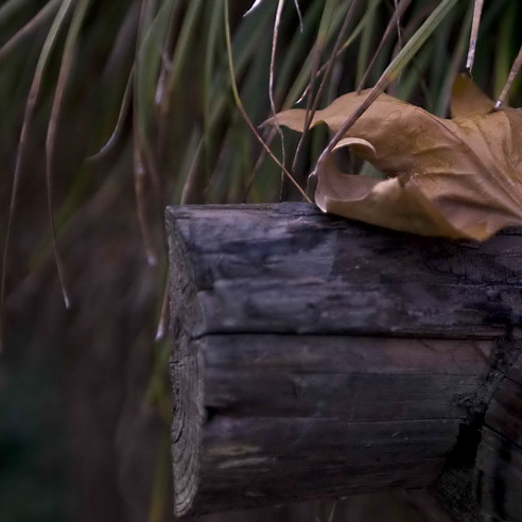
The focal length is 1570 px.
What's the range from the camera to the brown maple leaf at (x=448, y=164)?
about 70.8 cm
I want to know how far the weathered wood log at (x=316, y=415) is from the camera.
about 67.9 cm
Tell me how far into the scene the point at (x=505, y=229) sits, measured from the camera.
about 72.9 cm
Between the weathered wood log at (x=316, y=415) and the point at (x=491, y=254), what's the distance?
about 11.4 cm
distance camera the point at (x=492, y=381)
about 71.1 cm
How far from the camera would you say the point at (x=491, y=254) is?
about 72.0 cm
